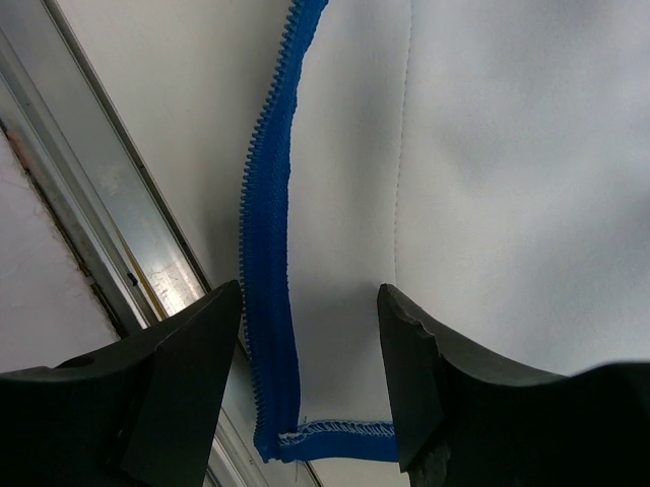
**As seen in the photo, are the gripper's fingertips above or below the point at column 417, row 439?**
The gripper's fingertips appear above the point at column 417, row 439 in the photo.

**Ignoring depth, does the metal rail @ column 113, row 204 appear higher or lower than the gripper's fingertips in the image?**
In the image, the metal rail @ column 113, row 204 appears higher than the gripper's fingertips.

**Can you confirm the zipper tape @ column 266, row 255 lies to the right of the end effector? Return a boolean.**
False

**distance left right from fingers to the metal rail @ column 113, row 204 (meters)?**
Roughly 0.080 meters to the left for the metal rail @ column 113, row 204.

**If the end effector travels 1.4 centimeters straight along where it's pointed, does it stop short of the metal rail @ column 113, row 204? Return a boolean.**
True

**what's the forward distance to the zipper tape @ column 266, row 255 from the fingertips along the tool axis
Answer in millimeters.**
It's 15 millimeters.

